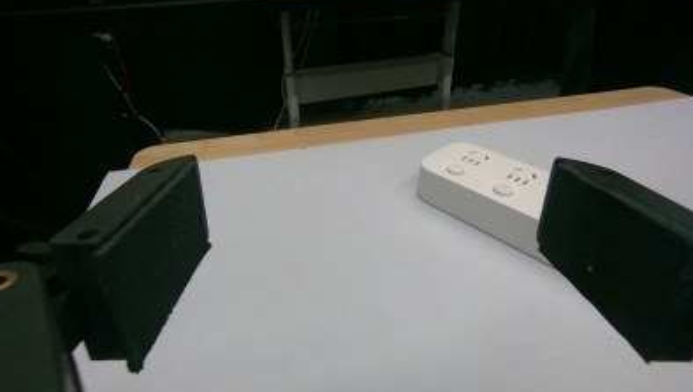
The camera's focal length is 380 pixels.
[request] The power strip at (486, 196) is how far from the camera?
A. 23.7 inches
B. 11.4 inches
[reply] B.
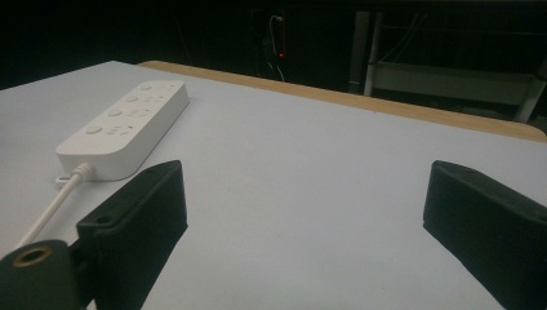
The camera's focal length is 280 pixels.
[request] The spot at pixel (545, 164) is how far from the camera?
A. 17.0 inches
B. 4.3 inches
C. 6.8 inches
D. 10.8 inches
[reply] D.
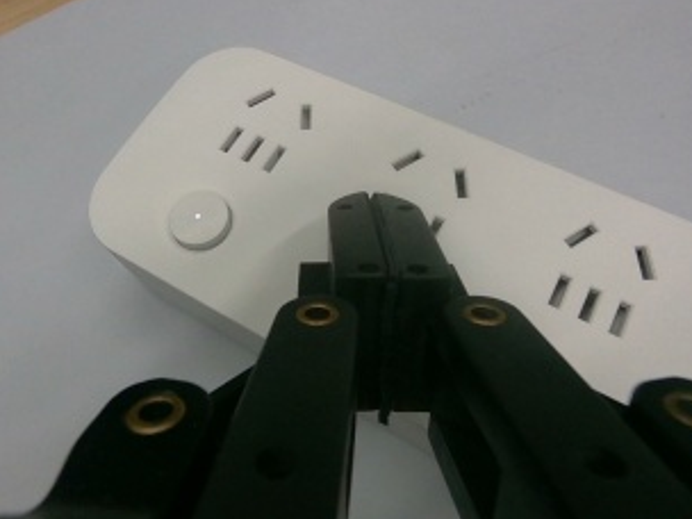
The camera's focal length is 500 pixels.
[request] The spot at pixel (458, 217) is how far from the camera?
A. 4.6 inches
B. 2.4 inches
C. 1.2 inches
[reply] A.
